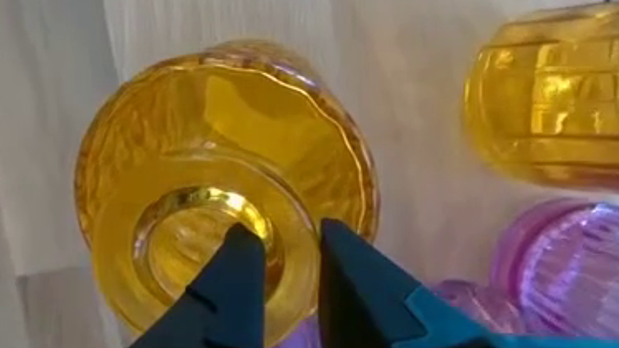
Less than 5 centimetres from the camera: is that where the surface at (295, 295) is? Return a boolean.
false
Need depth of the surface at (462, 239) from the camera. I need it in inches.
9.2 inches
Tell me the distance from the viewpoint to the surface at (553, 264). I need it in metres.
0.214 metres
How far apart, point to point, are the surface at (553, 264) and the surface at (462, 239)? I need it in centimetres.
3.4 centimetres
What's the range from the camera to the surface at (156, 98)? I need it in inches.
4.5 inches
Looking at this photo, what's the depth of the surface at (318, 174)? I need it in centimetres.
11.7 centimetres
